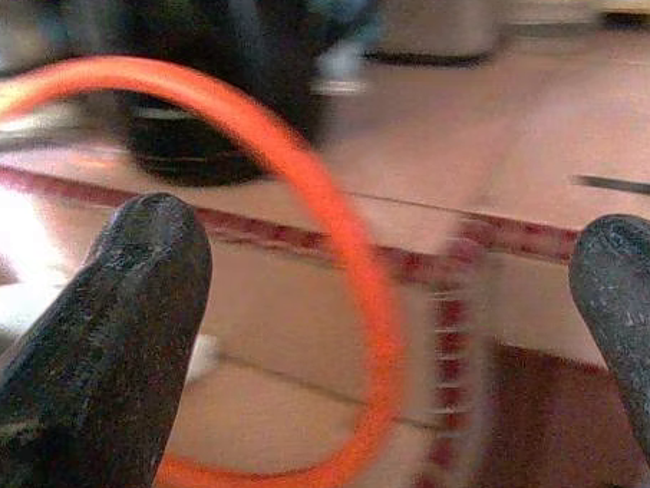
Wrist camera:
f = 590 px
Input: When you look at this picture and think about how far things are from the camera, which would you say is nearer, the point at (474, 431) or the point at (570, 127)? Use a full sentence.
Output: Of the two, the point at (474, 431) and the point at (570, 127), the one nearest the camera is the point at (474, 431).
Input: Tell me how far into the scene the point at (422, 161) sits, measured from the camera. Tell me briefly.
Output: The point at (422, 161) is at a depth of 38.4 centimetres.
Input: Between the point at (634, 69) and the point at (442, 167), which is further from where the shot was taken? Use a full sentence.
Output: Of the point at (442, 167) and the point at (634, 69), the one with the larger depth is the point at (634, 69).
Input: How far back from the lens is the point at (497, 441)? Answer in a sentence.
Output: The distance between the camera and the point at (497, 441) comes out to 35.3 centimetres.
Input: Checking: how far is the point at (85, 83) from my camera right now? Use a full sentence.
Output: The point at (85, 83) lies at roughly 33.5 centimetres from the camera.
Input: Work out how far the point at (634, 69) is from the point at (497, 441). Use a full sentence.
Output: The Euclidean distance from the point at (634, 69) to the point at (497, 441) measures 33.3 centimetres.
